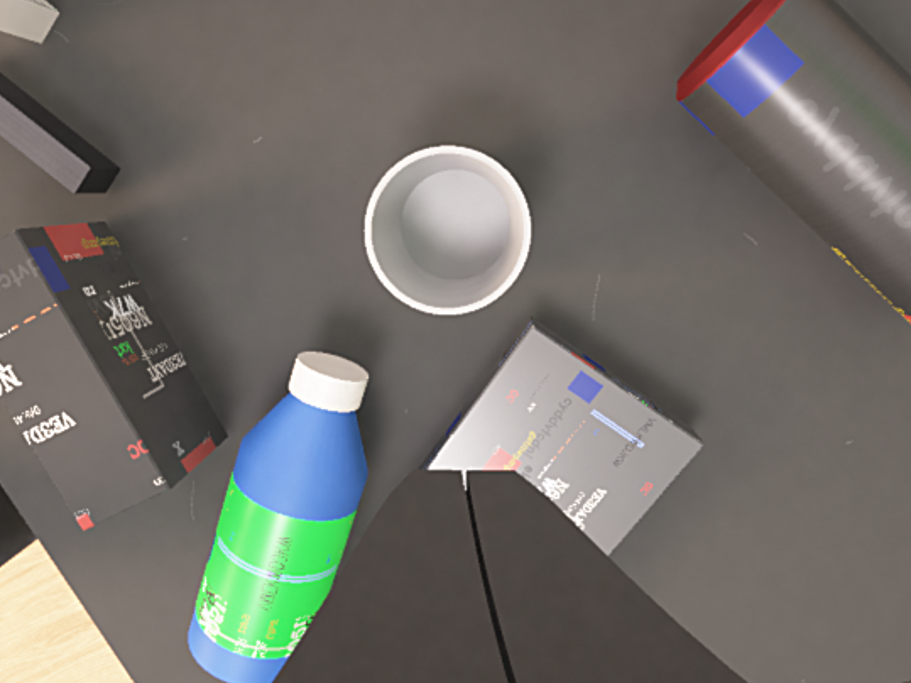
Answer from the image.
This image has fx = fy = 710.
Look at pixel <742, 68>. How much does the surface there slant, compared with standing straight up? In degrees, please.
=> About 62°
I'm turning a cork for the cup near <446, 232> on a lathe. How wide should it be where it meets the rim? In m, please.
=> About 0.054 m
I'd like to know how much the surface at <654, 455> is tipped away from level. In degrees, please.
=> About 0°
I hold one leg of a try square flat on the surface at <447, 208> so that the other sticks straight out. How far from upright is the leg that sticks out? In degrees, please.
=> About 0°
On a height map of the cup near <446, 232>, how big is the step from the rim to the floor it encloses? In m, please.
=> About 0.044 m
